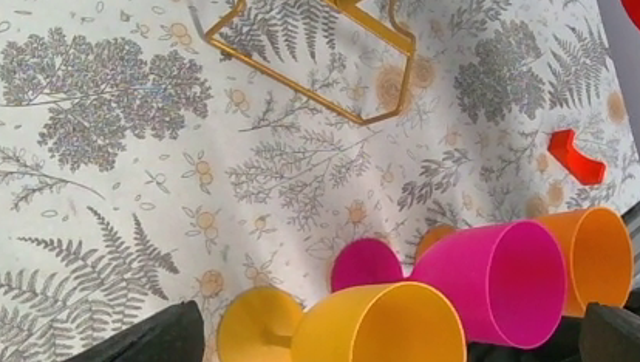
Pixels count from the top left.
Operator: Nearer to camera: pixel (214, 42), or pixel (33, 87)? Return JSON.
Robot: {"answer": "pixel (33, 87)"}
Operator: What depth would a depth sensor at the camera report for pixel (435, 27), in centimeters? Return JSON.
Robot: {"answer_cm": 63.2}
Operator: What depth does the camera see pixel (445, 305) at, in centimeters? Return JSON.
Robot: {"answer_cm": 37.3}
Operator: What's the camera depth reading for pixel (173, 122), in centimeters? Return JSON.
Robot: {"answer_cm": 47.4}
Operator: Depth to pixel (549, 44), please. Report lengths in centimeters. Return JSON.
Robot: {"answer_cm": 73.2}
